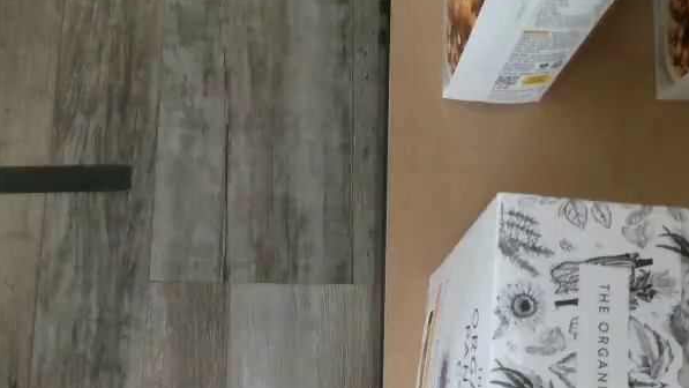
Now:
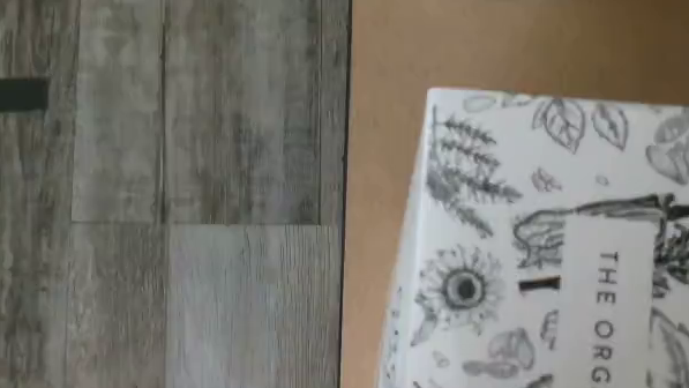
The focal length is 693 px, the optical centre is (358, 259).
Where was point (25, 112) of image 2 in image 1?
[112, 192]
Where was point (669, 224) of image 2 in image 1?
[637, 269]
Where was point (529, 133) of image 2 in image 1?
[556, 218]
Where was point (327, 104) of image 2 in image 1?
[357, 188]
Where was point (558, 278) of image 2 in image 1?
[576, 299]
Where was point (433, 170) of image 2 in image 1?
[502, 239]
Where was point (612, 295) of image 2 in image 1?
[607, 308]
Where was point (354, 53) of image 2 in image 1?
[391, 152]
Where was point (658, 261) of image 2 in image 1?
[631, 290]
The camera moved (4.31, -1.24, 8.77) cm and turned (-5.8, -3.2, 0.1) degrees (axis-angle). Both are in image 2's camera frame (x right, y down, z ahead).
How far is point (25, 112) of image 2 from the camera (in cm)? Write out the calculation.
Same point in image 1: (112, 192)
Lens distortion: small
Without the rotation = (112, 192) rotated by (5.8, 3.2, -0.1) degrees = (151, 123)
Shift in x = 151 − 25 = 126 px
Pixels from centre = 151 − 358 = -207 px
Depth = (focal length × move right − pixels from centre × move ahead) ÷ shift = (693 × 4.31 − (-207) × 8.77) ÷ 126 = (2986.83 − (-1815.39)) ÷ 126 = 4802.22 ÷ 126 = 38.1 cm
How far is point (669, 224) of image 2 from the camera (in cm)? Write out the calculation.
Same point in image 1: (637, 269)
Lens distortion: small
Without the rotation = (637, 269) rotated by (5.8, 3.2, -0.1) degrees = (684, 198)
Shift in y = 198 − 224 = -26 px
Pixels from centre = 198 − 259 = -61 px
Depth = (focal length × move down − pixels from centre × move ahead) ÷ shift = (693 × (-1.24) − (-61) × 8.77) ÷ (-26) = (-859.32 − (-534.97)) ÷ (-26) = -324.35 ÷ (-26) = 12.5 cm
